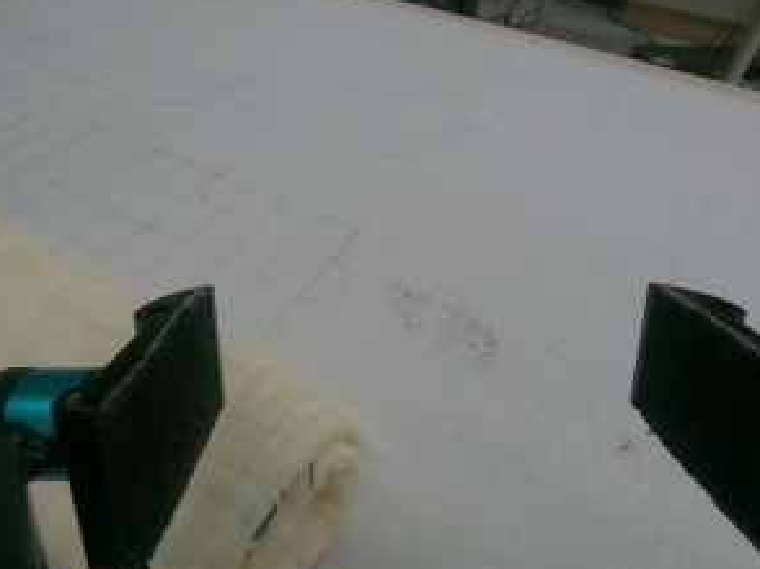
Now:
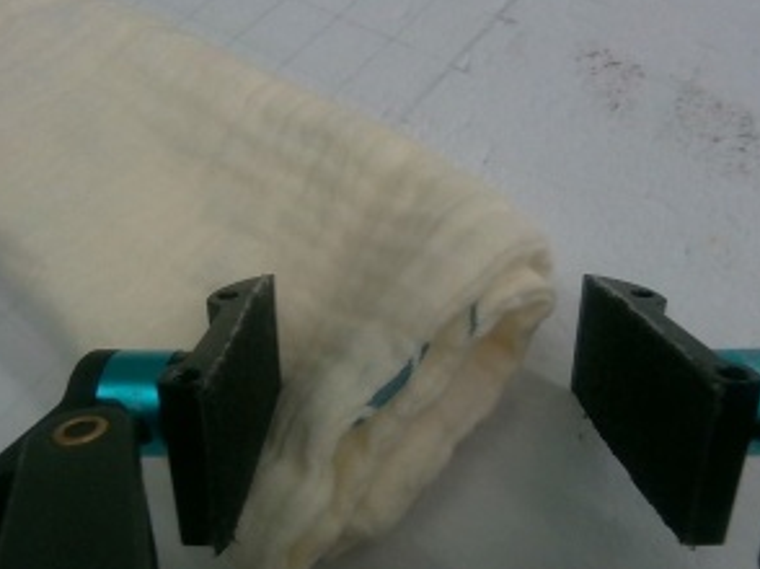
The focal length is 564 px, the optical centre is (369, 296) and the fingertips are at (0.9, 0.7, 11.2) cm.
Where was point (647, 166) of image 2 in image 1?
[429, 366]
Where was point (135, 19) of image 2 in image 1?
[73, 271]
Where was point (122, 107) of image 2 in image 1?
[54, 339]
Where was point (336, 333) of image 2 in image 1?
[224, 487]
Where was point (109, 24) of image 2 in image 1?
[52, 274]
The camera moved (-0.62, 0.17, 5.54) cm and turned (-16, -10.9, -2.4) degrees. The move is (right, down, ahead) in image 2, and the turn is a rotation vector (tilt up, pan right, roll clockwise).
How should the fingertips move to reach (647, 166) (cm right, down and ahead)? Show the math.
Match in image 1: (429, 366)
Lens distortion: small
Corrected for the turn = (429, 366) rotated by (16, 10.9, 2.4) degrees = (543, 212)
Parallax in x = 543 - 647 = -104 px
Pixels from centre = 543 - 369 = 174 px
Depth = (focal length * move right - pixels from centre * move ahead) / parallax = (564 * (-0.62) - 174 * 5.54) / (-104) = (-349.68 - 963.96) / (-104) = -1313.64 / (-104) = 12.6 cm
Right of the camera = (x - centre x) * depth / focal length = (647 - 369) * 12.6 / 564 = 6.2 cm
Down from the camera = (y - centre y) * depth / focal length = (166 - 296) * 12.6 / 564 = -2.9 cm
From the fingertips = (right, down, depth) - fingertips = (6.2, -2.9, 12.6) - (0.9, 0.7, 11.2) = (5.3, -3.6, 1.4) cm
Between the fingers? no
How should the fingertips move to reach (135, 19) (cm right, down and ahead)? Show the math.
Match in image 1: (73, 271)
Lens distortion: small
Corrected for the turn = (73, 271) rotated by (16, 10.9, 2.4) degrees = (192, 105)
Parallax in y = 105 - 19 = 86 px
Pixels from centre = 105 - 296 = -191 px
Depth = (focal length * move down - pixels from centre * move ahead) / parallax = (564 * 0.17 - (-191) * 5.54) / 86 = (95.88 - (-1058.14)) / 86 = 1154.02 / 86 = 13.4 cm
Right of the camera = (x - centre x) * depth / focal length = (135 - 369) * 13.4 / 564 = -5.6 cm
Down from the camera = (y - centre y) * depth / focal length = (19 - 296) * 13.4 / 564 = -6.6 cm
From the fingertips = (right, down, depth) - fingertips = (-5.6, -6.6, 13.4) - (0.9, 0.7, 11.2) = (-6.5, -7.3, 2.2) cm
Between the fingers? no
